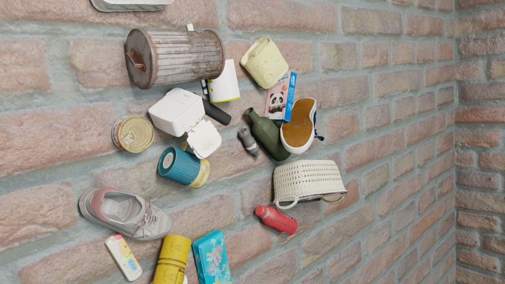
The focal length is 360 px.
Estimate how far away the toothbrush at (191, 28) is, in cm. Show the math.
Edges: (188, 23), (207, 94)
Physical span across the line of sight ≈ 19.4 cm
Span in the image = √((207 - 188)² + (94 - 23)²) = 73 px
Distance = focal length × physical span / span in the image = 360 × 19.4 / 73 = 95.7 cm
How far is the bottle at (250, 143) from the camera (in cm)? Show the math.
Edges: (241, 128), (258, 158)
Physical span across the line of sight ≈ 10.6 cm
Span in the image = √((258 - 241)² + (158 - 128)²) = 34 px
Distance = focal length × physical span / span in the image = 360 × 10.6 / 34 = 112.2 cm
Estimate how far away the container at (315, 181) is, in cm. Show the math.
Edges: (273, 201), (347, 191)
Physical span across the line of sight ≈ 24.6 cm
Span in the image = √((347 - 273)² + (201 - 191)²) = 75 px
Distance = focal length × physical span / span in the image = 360 × 24.6 / 75 = 118.1 cm
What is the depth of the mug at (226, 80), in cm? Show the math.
Edges: (225, 60), (233, 100)
Physical span across the line of sight ≈ 11.1 cm
Span in the image = √((233 - 225)² + (100 - 60)²) = 41 px
Distance = focal length × physical span / span in the image = 360 × 11.1 / 41 = 97.5 cm
